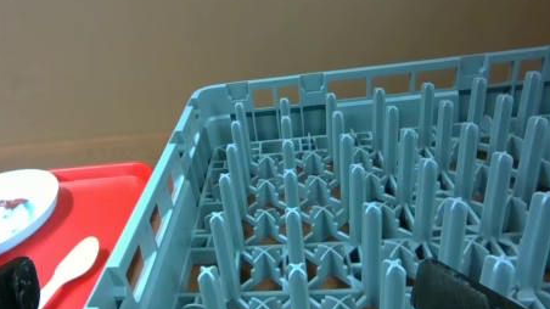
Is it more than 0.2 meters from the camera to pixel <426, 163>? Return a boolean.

True

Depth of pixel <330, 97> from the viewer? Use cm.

I'd estimate 47.5 centimeters.

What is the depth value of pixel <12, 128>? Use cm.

I'd estimate 64.5 centimeters.

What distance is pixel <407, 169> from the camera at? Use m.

Roughly 0.379 meters.

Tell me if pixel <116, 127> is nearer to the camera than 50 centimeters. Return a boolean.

False

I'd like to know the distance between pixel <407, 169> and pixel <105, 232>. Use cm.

Around 31.6 centimeters, point to point.

